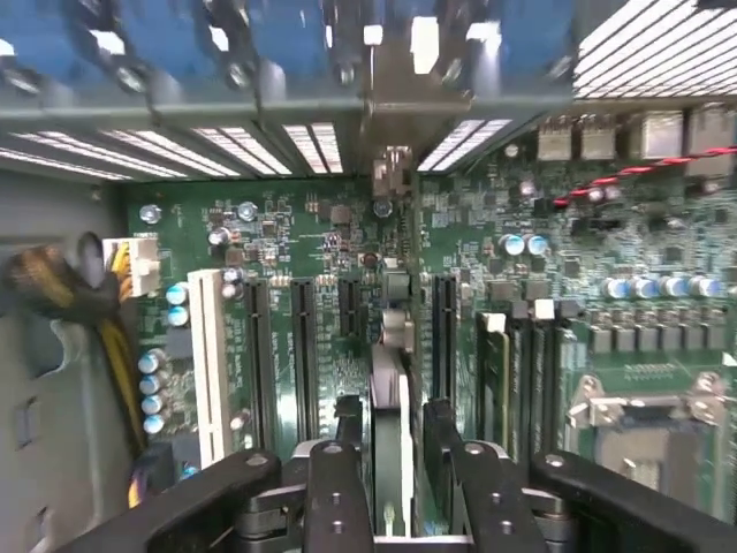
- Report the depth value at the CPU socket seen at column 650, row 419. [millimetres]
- ~207 millimetres
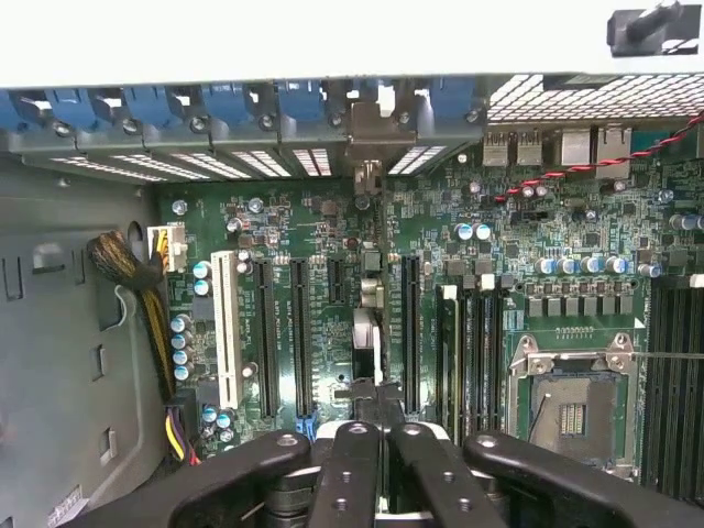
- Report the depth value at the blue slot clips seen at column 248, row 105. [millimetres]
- ~120 millimetres
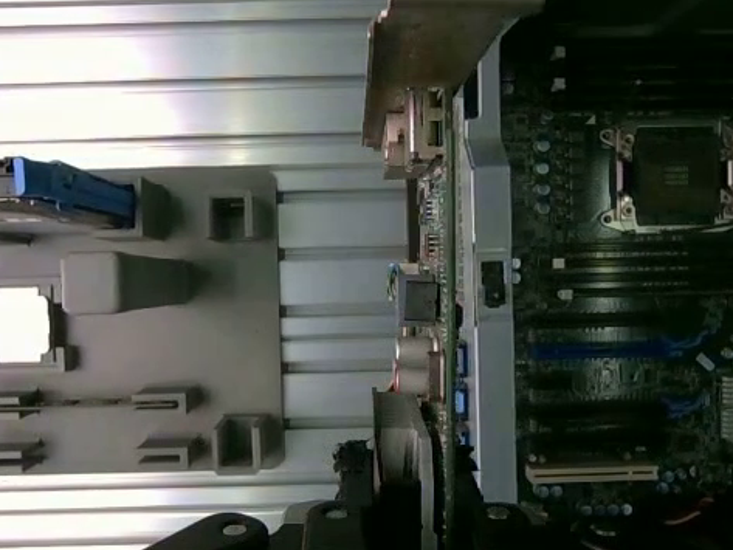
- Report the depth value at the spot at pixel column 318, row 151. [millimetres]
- ~428 millimetres
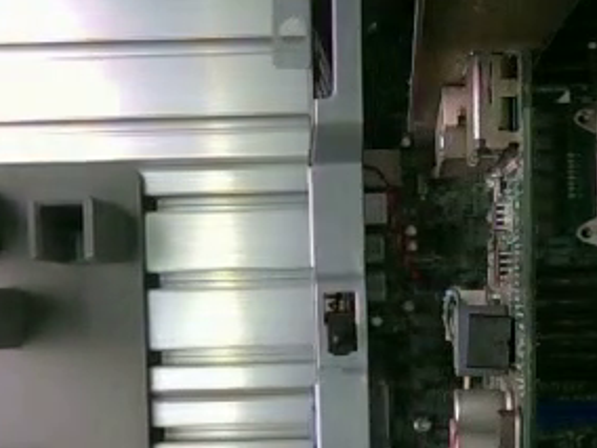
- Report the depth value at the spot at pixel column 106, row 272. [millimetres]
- ~441 millimetres
